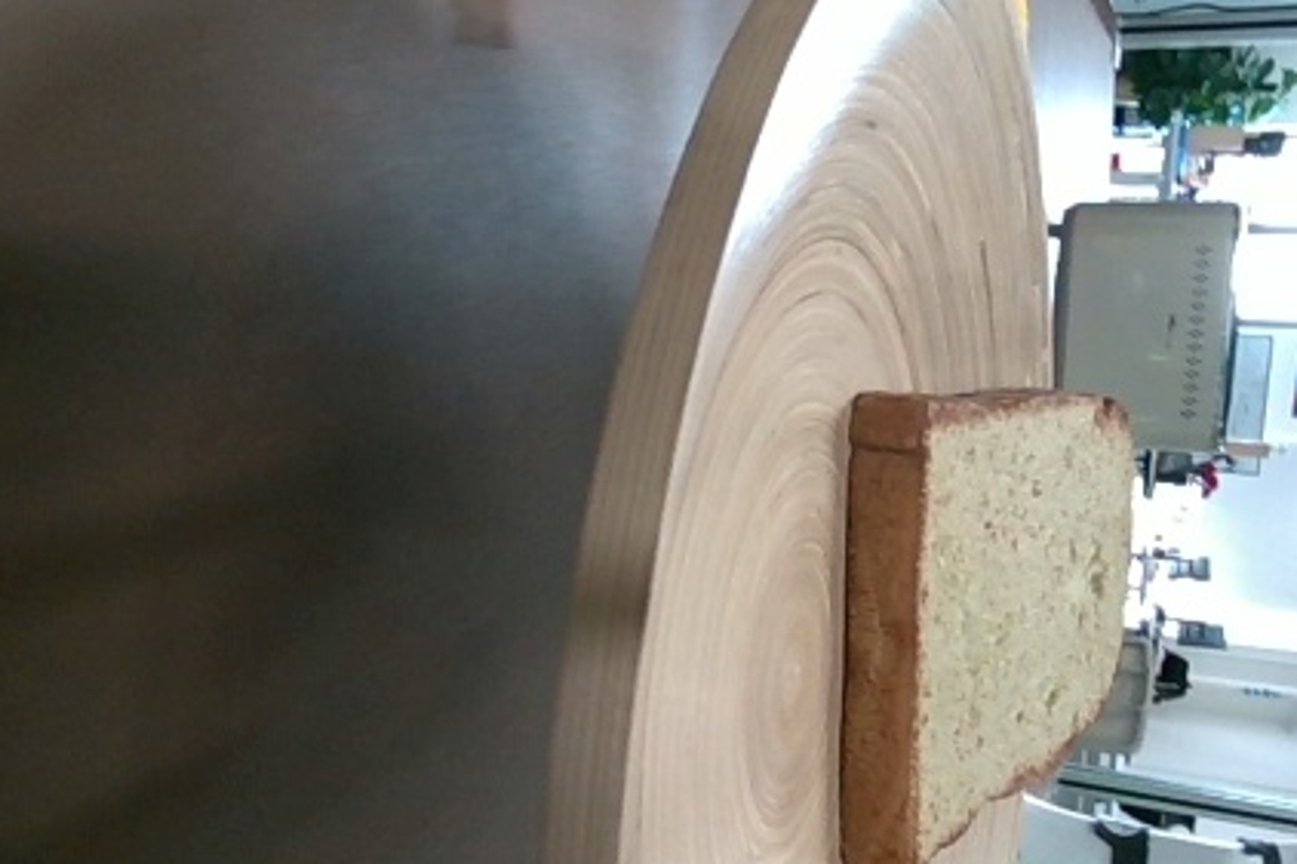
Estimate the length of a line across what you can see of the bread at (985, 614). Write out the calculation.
True size ≈ 9.6 cm
Endpoints: (978, 810), (993, 395)
Size in pixels = √((993 - 978)² + (810 - 395)²) = 415 px
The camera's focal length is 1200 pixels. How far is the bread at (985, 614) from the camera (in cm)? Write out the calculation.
Distance from the camera = focal length × true size / size in pixels = 1200 × 9.6 / 415 = 27.8 cm
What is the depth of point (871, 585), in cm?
25.6
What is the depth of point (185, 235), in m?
0.181
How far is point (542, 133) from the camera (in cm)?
27.8
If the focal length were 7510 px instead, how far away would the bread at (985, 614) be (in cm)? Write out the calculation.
Distance from the camera = focal length × true size / size in pixels = 7510 × 9.6 / 415 = 173.7 cm
